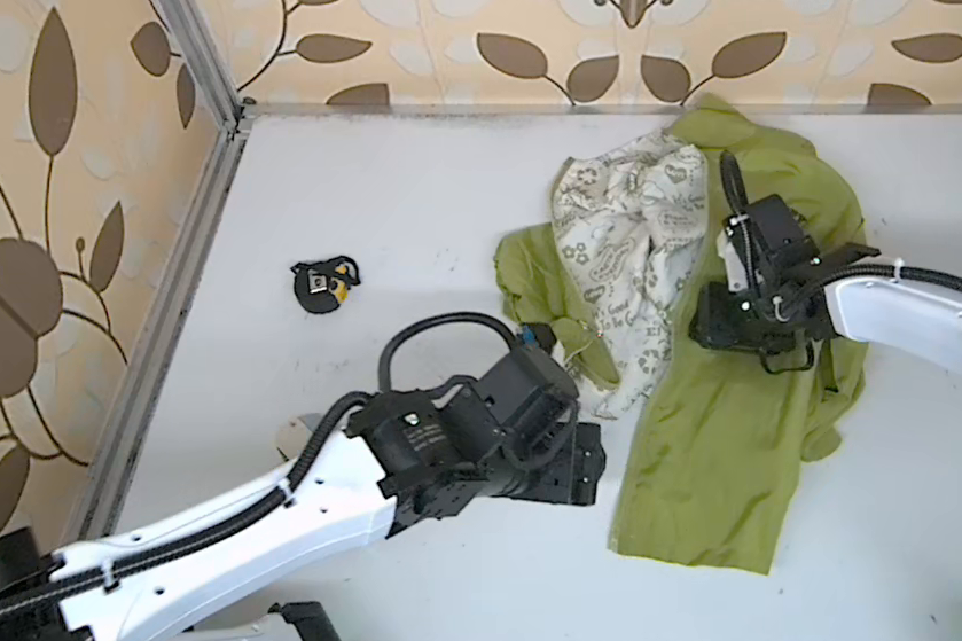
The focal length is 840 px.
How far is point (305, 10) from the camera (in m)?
1.133
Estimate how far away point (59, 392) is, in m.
0.881
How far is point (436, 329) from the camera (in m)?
0.759
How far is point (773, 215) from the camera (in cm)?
78.5
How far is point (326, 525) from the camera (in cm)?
49.3
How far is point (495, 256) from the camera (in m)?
1.041
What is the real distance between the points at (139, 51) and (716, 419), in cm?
81.8
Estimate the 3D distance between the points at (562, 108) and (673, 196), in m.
0.304
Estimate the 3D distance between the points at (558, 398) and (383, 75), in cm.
73.8
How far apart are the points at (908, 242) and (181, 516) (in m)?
0.879
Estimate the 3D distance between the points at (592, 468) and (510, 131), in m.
0.603
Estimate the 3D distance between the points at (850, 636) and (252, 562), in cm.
58.8
